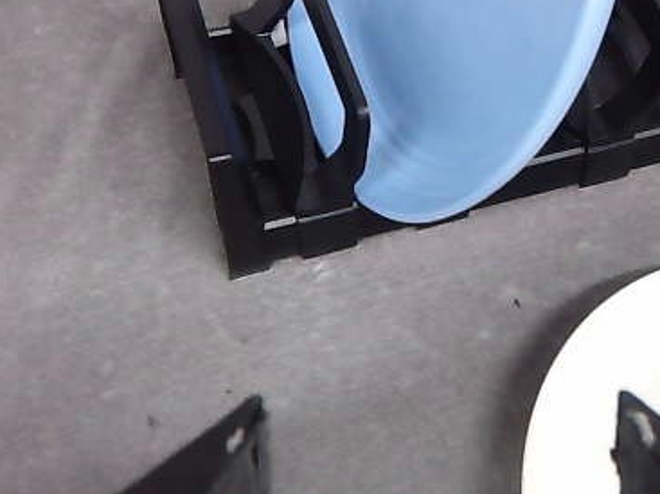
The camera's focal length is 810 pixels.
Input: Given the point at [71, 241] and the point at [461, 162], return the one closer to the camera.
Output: Of the point at [71, 241] and the point at [461, 162], the camera is closer to the point at [461, 162].
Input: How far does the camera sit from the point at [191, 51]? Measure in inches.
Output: The image puts the point at [191, 51] at a depth of 11.6in.
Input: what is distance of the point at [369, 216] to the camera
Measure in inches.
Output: In camera coordinates, the point at [369, 216] has a depth of 13.1in.
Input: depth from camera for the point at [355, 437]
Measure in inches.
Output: The distance from the camera to the point at [355, 437] comes out to 12.1in.
